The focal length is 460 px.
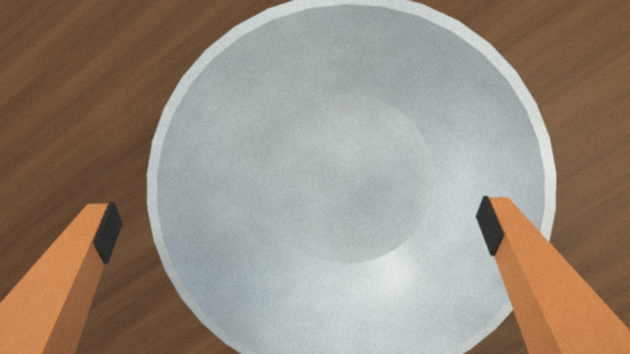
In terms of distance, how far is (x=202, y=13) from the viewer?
160 mm

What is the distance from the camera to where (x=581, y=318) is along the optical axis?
9.6cm

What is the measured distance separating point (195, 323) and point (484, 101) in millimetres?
139

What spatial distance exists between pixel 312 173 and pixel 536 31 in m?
0.09

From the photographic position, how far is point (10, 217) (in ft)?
0.60

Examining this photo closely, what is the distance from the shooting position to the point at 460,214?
160mm

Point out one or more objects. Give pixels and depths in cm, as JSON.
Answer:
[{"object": "bowl", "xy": [345, 180], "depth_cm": 16.7}]

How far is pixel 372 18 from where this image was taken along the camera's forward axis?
0.13m

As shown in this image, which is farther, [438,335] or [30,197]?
[30,197]

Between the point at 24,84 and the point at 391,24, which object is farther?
the point at 24,84

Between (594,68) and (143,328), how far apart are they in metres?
0.20

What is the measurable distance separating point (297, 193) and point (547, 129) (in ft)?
0.30

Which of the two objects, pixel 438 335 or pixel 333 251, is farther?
pixel 333 251

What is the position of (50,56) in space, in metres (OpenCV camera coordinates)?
(-0.096, -0.044, 0.167)

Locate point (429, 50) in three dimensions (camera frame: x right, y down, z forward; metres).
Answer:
(0.034, -0.037, 0.136)

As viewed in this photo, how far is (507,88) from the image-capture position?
127 millimetres

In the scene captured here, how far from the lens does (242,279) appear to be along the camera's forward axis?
16.2 centimetres

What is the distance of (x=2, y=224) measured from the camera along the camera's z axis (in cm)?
18.4
